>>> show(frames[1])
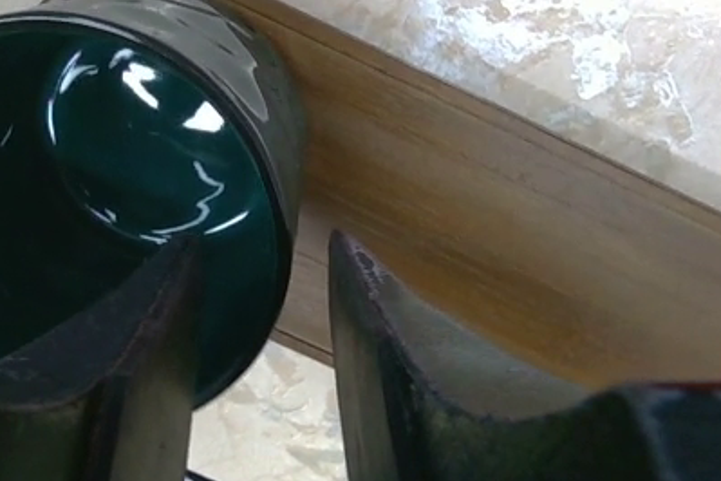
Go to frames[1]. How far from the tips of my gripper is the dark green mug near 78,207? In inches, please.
~2.9 in
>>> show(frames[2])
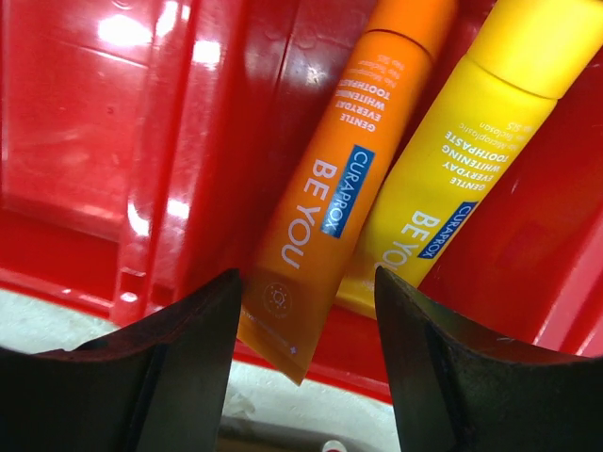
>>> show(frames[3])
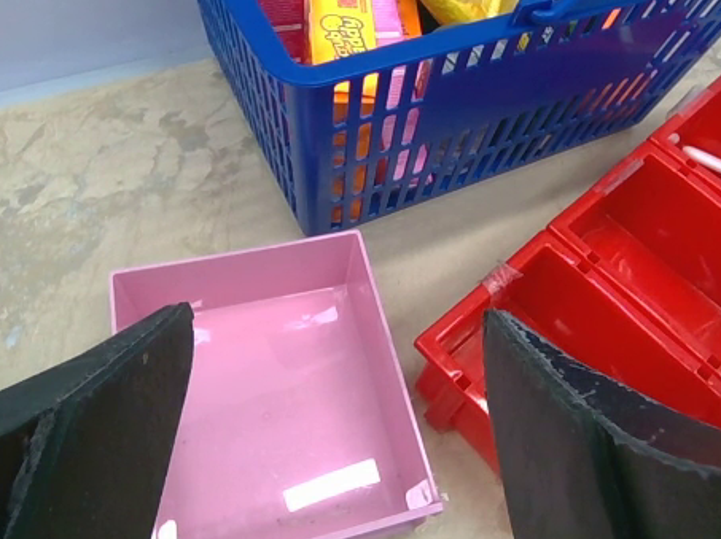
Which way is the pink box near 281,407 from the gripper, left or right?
left
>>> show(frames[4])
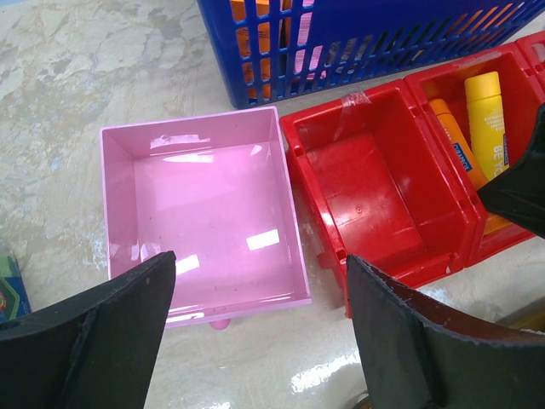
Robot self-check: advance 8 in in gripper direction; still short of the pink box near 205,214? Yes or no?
no
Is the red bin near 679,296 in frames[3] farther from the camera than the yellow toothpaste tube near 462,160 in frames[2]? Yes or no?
yes
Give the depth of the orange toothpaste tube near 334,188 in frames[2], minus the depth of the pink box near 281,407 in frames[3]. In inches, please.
-10.4 in
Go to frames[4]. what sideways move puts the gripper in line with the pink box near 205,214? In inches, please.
2.5 in to the left
